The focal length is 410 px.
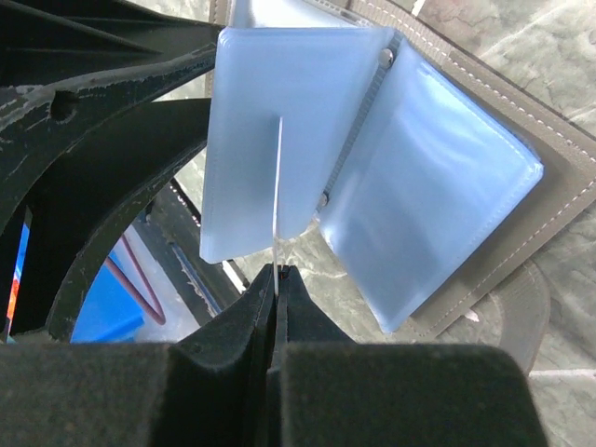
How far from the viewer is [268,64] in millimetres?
117

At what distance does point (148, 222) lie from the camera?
39.9cm

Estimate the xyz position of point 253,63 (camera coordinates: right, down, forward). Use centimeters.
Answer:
(-1.3, -4.5, 11.4)

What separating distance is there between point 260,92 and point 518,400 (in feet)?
0.36

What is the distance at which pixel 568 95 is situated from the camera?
0.362ft

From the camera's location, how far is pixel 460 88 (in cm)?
13.2

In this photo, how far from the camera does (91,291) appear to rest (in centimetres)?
53.1

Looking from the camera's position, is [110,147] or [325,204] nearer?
[110,147]

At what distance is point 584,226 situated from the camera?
11.9 centimetres

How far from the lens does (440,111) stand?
0.12 metres

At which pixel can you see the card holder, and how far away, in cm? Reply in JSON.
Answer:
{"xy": [579, 163], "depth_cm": 11.4}

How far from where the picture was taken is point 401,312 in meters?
0.16

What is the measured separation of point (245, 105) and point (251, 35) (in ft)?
0.07

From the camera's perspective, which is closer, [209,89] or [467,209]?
[467,209]

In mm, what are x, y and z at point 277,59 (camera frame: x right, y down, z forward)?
(-6, -48, 117)

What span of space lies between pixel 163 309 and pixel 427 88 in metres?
0.42

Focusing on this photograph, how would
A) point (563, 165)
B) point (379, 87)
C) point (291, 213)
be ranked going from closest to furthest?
point (563, 165), point (379, 87), point (291, 213)
